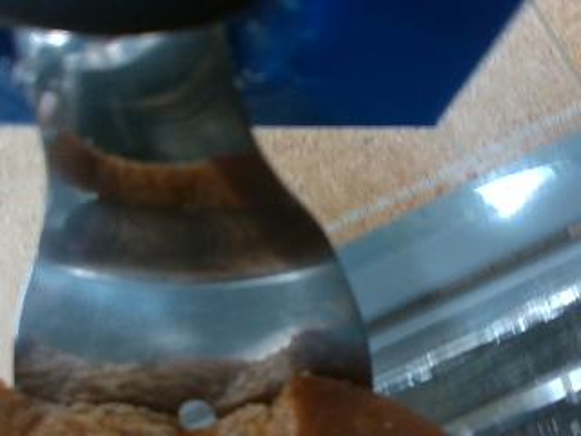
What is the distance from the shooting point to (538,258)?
0.463 feet

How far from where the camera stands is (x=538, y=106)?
0.219m

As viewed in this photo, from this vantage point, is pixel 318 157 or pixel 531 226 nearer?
pixel 531 226

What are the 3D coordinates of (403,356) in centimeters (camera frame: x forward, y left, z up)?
(13.5, -2.5, -3.4)

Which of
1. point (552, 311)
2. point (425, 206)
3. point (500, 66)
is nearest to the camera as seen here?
point (552, 311)

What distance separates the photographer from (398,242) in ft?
0.491

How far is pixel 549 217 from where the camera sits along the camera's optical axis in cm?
14.6

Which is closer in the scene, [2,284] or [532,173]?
[532,173]

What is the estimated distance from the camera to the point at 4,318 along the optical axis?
0.729ft

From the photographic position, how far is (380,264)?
5.86 inches

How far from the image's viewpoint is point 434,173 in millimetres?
218

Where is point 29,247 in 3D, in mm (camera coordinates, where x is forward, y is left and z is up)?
(222, 107, -13)

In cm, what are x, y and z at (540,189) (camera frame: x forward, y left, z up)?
(14.8, -6.4, 0.7)

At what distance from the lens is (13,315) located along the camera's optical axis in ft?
0.729

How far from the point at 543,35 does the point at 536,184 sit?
0.099 meters

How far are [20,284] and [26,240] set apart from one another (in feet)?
0.057

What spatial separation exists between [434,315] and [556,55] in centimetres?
13.6

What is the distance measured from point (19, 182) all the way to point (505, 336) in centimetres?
18.7

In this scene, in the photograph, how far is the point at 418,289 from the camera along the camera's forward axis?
14.6cm

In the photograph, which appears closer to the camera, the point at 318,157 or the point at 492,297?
the point at 492,297

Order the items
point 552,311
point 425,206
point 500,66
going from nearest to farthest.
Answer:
point 552,311 < point 425,206 < point 500,66

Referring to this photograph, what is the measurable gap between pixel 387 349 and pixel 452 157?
105mm

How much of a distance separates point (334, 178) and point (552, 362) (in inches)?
4.31
